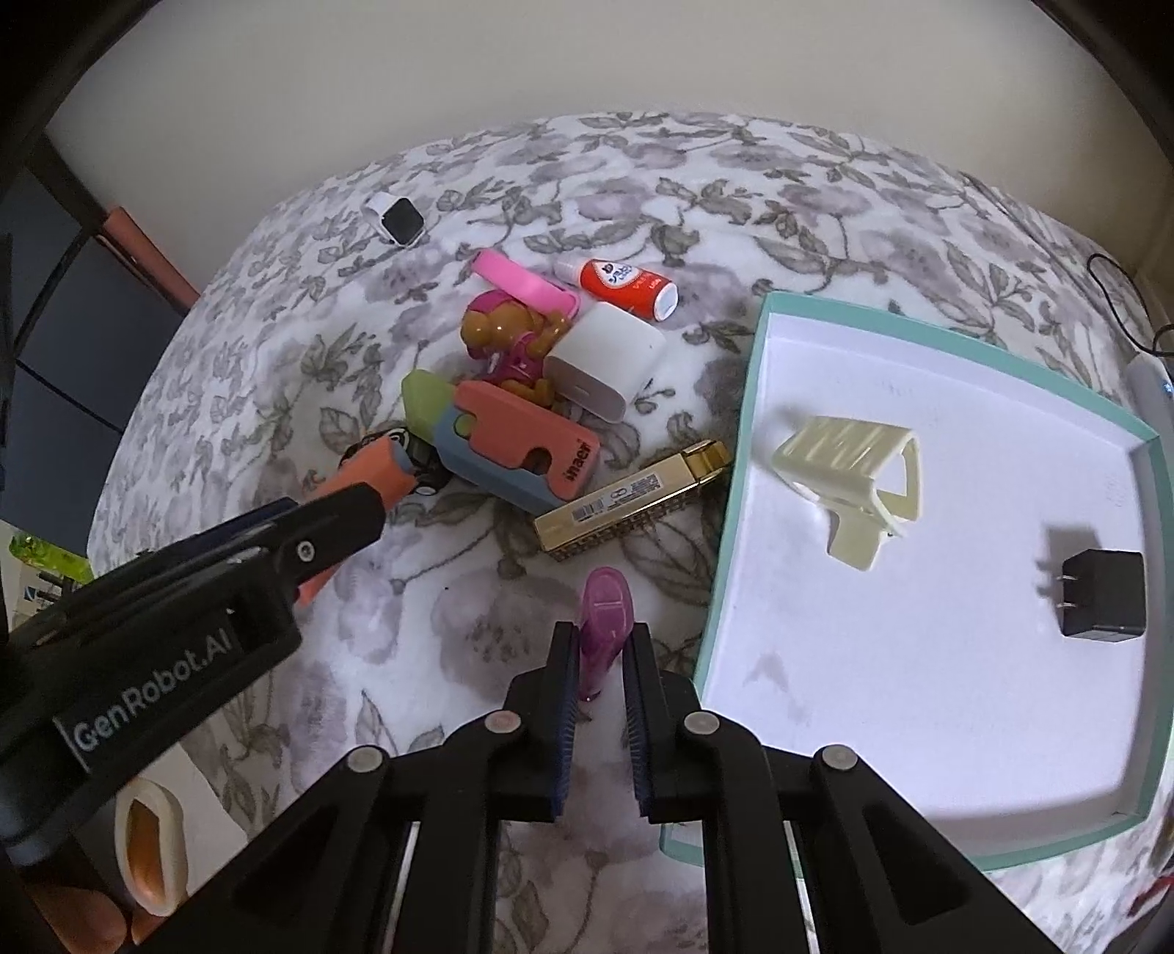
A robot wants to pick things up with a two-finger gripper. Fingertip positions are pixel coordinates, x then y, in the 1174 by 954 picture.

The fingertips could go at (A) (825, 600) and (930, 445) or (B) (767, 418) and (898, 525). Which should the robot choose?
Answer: A

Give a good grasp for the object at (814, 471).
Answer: [[795, 553], [886, 422]]

